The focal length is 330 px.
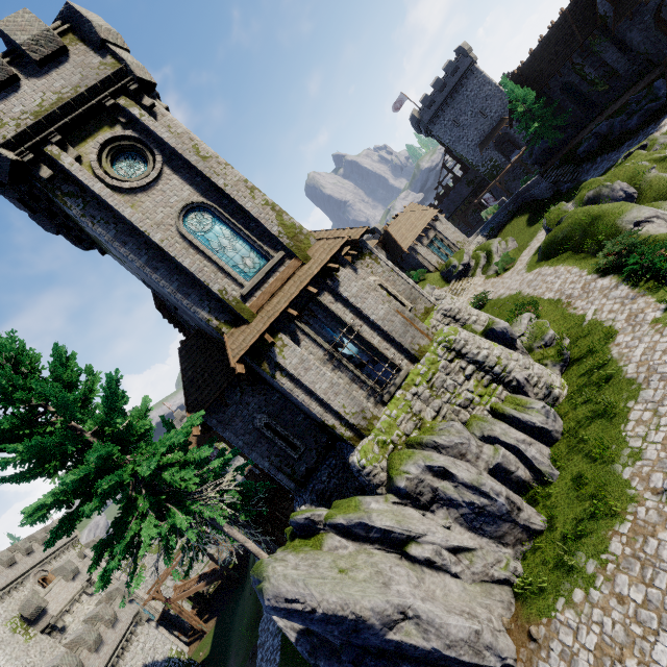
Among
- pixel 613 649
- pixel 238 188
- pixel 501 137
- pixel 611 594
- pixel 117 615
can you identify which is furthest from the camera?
pixel 501 137

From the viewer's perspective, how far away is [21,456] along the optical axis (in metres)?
8.80

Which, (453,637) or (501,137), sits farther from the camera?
(501,137)

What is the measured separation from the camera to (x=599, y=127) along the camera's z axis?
29.2m

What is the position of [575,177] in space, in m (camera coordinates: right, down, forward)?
(22.78, -14.65, 31.36)

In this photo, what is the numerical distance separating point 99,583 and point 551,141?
4783 cm

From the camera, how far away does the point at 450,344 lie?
548 inches

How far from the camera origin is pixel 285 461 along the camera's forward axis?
15.1m

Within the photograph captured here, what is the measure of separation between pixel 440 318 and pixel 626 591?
39.7ft

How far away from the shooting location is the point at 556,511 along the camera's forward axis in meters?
10.2

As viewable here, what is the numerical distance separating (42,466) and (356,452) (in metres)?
9.89

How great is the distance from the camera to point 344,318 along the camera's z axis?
13.8m

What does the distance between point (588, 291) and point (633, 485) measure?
1052 centimetres

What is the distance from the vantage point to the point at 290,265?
45.2ft

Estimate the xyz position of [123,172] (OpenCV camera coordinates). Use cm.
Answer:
(-850, -652, 1350)

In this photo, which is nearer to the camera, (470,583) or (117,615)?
(470,583)

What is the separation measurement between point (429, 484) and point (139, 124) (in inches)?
698

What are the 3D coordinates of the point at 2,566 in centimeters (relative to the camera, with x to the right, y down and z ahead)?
(-3581, 2521, 3609)

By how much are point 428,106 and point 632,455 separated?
58.7m

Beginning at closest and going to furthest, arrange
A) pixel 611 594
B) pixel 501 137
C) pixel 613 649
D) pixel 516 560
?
pixel 613 649
pixel 611 594
pixel 516 560
pixel 501 137

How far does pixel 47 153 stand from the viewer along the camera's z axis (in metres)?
12.4

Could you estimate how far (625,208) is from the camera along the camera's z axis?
1734 centimetres
